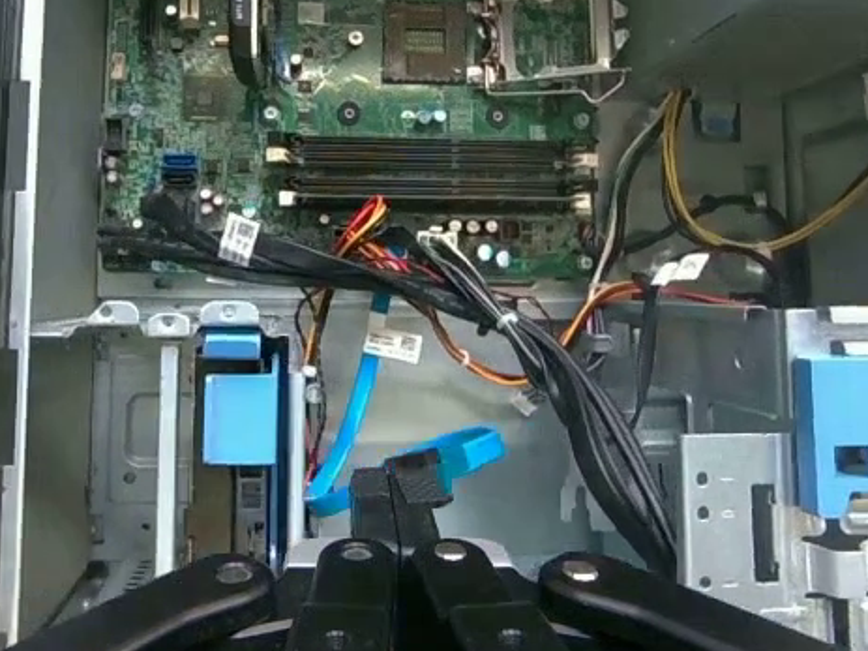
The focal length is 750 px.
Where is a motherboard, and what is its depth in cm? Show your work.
Pixel: (404, 4)
Edges: (111, 6), (605, 33)
Size in pixels = sqrt((605 - 111)**2 + (33 - 6)**2) = 495 px
Physical size ~ 24.3 cm
Depth = focal length * physical size / size in pixels = 750 * 24.3 / 495 = 36.8 cm
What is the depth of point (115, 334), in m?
0.369
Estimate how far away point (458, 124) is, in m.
0.374
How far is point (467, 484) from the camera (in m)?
0.376
